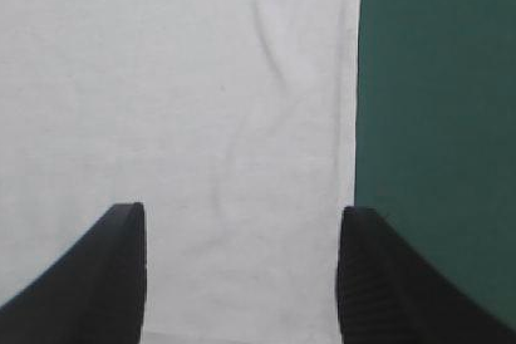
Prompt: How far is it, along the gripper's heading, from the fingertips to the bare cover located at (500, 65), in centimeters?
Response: 27cm forward.

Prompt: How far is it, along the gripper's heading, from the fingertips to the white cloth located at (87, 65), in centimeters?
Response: 32cm forward.

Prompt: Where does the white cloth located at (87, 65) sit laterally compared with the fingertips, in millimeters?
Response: Something like 108mm left.

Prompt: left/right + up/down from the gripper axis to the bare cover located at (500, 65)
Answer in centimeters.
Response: Move 16cm right and 5cm down.

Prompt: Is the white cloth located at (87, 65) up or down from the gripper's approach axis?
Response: It's down in the gripper's frame.

